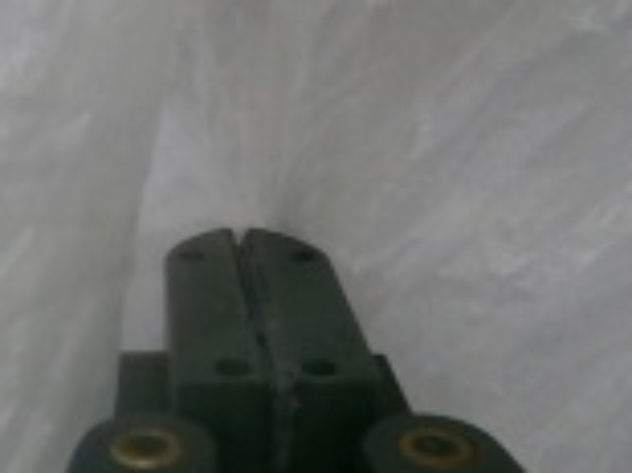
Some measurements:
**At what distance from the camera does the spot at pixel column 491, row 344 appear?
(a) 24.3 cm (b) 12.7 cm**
(b) 12.7 cm

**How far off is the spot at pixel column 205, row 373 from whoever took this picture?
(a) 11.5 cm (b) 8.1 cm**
(b) 8.1 cm

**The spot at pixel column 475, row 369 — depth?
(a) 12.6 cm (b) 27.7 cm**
(a) 12.6 cm

